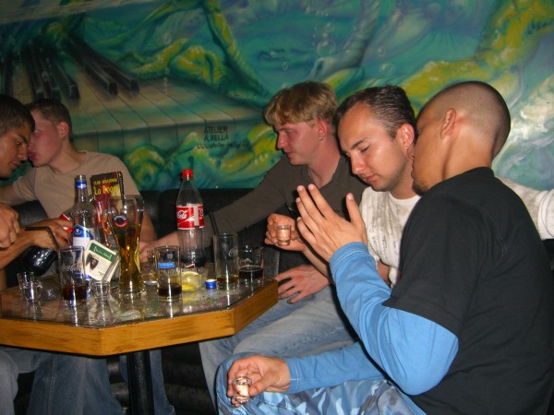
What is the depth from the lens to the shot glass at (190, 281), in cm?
151.0
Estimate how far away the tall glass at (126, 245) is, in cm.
148.1
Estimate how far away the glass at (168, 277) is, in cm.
142.0
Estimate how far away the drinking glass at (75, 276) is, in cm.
139.5
